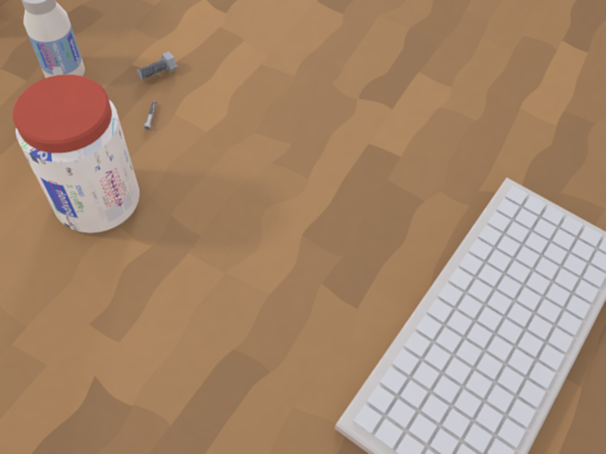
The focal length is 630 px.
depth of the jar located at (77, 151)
19.2 in.
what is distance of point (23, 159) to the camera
24.4 in.
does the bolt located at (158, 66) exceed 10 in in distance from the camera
Yes.
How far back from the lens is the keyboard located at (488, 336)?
20.7 in.
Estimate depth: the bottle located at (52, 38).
24.5 in.
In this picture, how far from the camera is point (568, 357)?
20.5 in.
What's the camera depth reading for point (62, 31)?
24.6 in.
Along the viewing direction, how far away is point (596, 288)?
21.8 in.
